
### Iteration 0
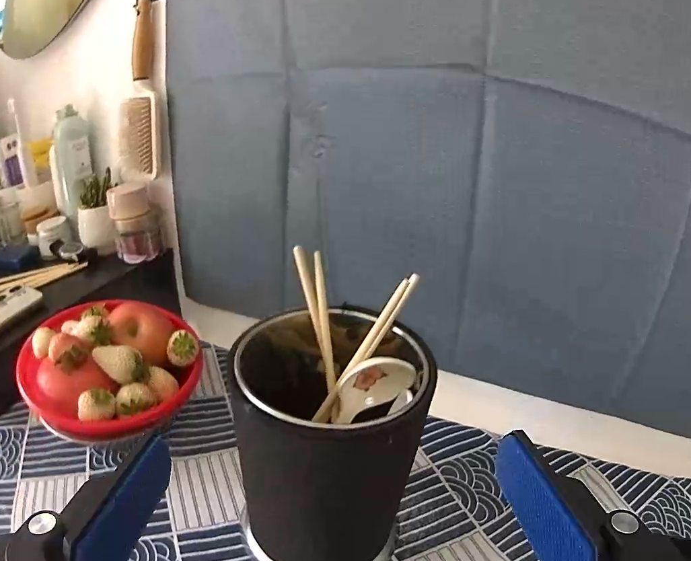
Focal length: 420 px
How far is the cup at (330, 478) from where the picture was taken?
0.174 m
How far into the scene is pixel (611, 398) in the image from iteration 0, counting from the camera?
0.366 m
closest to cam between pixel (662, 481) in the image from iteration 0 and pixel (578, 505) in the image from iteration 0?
pixel (578, 505) in the image from iteration 0

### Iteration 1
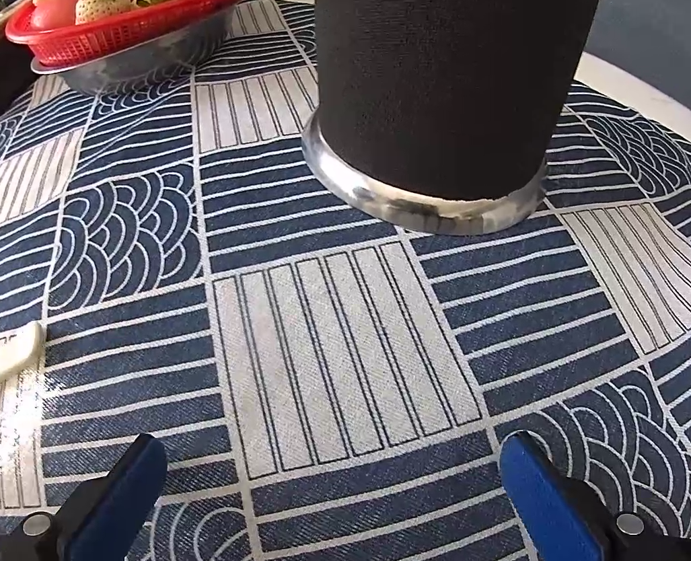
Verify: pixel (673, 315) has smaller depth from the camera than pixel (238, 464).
no
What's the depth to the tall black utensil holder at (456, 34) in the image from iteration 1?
0.101 m
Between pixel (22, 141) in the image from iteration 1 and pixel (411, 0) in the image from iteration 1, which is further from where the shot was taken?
pixel (22, 141) in the image from iteration 1
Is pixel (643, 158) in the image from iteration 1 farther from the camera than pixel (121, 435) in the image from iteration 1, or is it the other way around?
pixel (643, 158) in the image from iteration 1
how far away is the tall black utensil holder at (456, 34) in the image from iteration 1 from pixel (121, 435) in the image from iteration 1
0.159 m
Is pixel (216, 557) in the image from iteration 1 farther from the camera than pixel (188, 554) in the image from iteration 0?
no
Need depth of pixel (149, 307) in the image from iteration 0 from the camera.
0.353 m
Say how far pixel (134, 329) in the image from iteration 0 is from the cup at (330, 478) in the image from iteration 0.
0.247 m
